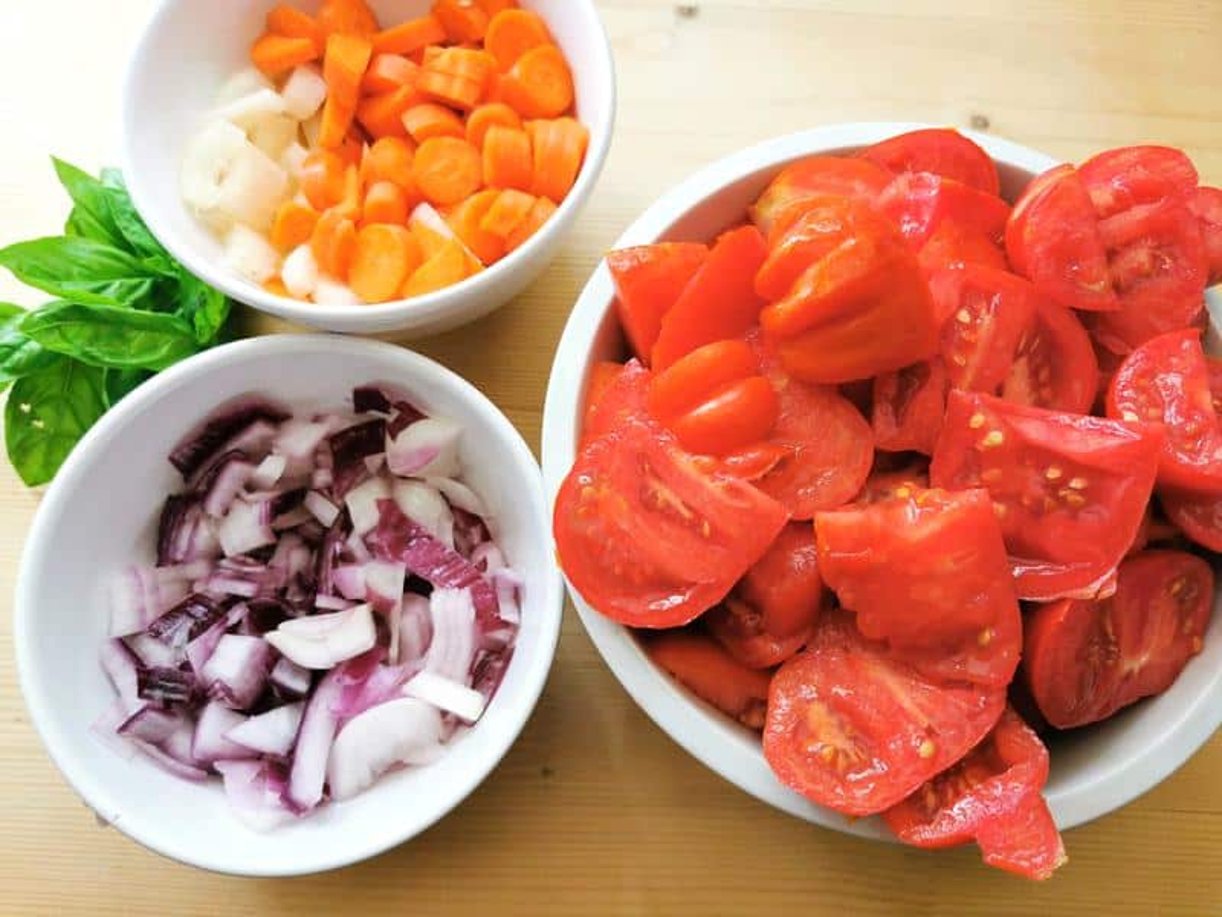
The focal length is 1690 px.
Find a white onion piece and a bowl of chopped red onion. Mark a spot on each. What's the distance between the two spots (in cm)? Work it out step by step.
White onion piece: pixel (381, 743), depth ~ 42.5 cm
Bowl of chopped red onion: pixel (286, 605), depth ~ 44.5 cm
Difference across the image ~ 4.3 cm
Depth difference = 44.5 - 42.5 = 2.0 cm
Straight-line distance = sqrt(difference across the image**2 + depth difference**2) = sqrt(4.3**2 + 2.0**2) = 4.7 cm
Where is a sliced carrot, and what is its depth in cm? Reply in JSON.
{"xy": [556, 155], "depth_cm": 45.3}
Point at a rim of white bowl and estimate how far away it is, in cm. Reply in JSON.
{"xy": [81, 468], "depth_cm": 42.7}
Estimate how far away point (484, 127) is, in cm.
45.9
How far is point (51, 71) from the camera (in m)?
0.502
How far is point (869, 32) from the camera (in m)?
0.509
